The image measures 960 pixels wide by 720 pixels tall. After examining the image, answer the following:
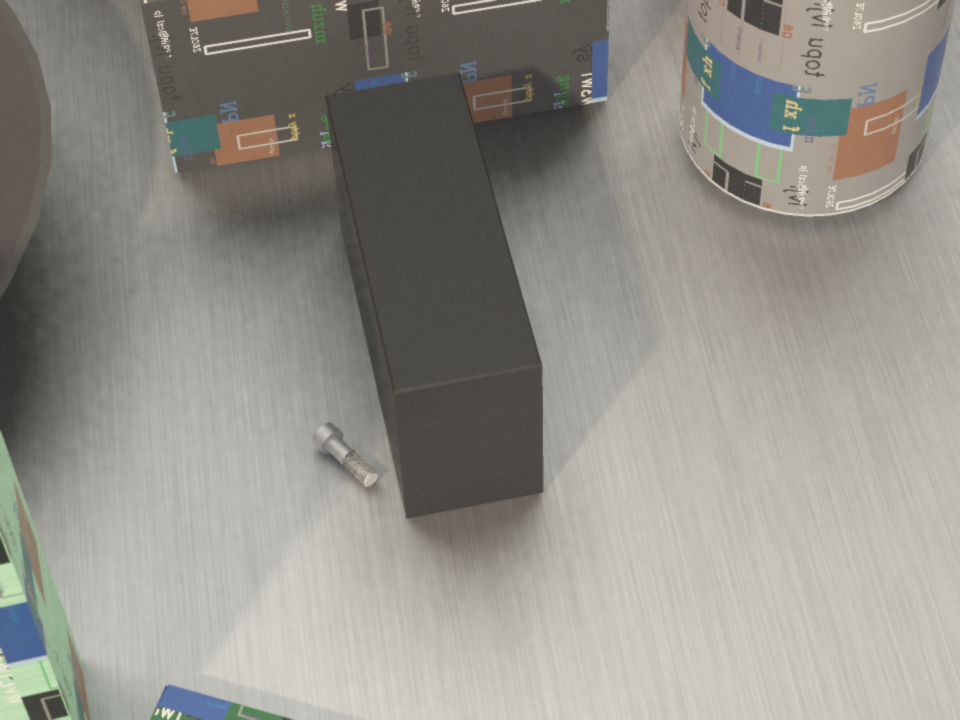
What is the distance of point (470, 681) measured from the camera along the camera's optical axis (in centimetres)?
55.8

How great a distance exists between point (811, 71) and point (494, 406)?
0.13 meters

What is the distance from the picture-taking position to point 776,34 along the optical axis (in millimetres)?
586

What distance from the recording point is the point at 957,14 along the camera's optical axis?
693 mm

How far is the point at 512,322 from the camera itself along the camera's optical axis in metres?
0.55

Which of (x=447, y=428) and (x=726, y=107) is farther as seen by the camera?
(x=726, y=107)

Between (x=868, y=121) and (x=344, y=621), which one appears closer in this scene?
(x=344, y=621)

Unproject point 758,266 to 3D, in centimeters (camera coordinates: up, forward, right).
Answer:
(2.7, 63.5, 8.0)

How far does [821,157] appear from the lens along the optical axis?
620 mm

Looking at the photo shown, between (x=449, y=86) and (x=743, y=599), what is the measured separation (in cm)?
15.9

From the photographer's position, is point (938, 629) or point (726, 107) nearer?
point (938, 629)

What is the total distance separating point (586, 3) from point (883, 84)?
92 mm

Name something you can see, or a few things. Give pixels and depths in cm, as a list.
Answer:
- bolt (343, 452): 59.3 cm

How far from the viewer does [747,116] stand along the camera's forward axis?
2.022 ft

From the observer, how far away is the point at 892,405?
0.60 meters

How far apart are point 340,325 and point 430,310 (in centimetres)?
7.6

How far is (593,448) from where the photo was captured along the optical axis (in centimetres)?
59.9

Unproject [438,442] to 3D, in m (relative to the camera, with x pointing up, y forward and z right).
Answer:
(-0.021, 0.562, -0.011)
